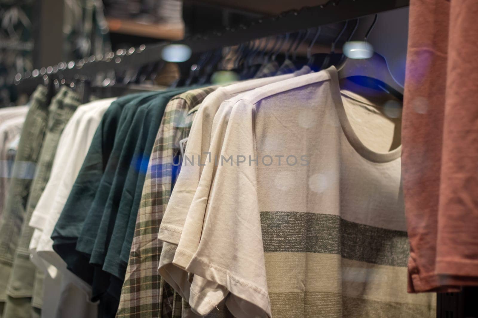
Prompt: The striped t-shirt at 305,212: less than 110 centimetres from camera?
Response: nope

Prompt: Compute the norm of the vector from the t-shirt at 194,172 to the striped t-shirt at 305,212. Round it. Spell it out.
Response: twenty-five centimetres

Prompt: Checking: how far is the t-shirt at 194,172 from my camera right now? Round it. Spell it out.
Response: one hundred forty-eight centimetres

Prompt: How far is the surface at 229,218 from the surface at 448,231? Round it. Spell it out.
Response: forty-six centimetres

